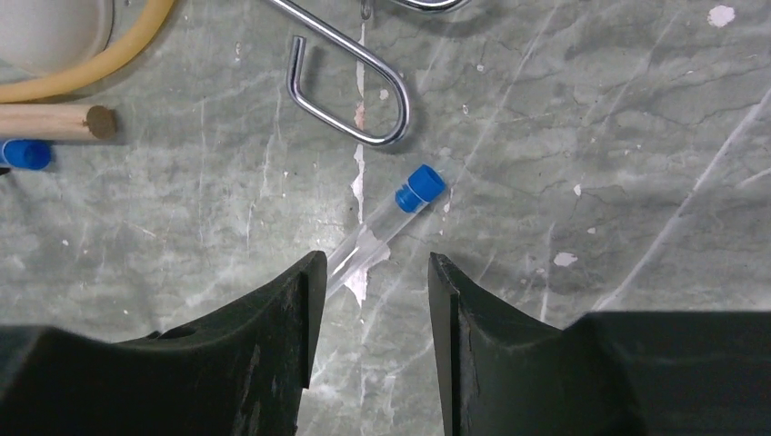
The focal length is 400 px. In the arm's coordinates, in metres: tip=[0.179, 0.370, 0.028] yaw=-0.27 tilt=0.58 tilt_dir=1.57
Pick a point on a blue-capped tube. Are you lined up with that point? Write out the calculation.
Blue-capped tube: at (391, 219)
Going straight down, the gripper lands at: (387, 246)
Offset right in the picture ≈ 0.002 m
Offset up in the picture ≈ 0.013 m
Picture right, in the arm's axes = (cos(yaw), sin(yaw)) = (cos(-0.27), sin(-0.27)) = (0.964, -0.267)
Picture up, in the arm's axes = (-sin(yaw), cos(yaw)) = (0.267, 0.964)
Move = offset right × picture right + offset up × picture up = 0.002 × (0.964, -0.267) + 0.013 × (0.267, 0.964) = (0.005, 0.012) m
Goal = tip + move = (0.179, 0.370) + (0.005, 0.012) = (0.184, 0.382) m
Distance to move = √(0.005² + 0.012²) = 0.013 m
Lined up (within 0.02 m)? 0.013 < 0.02, so yes
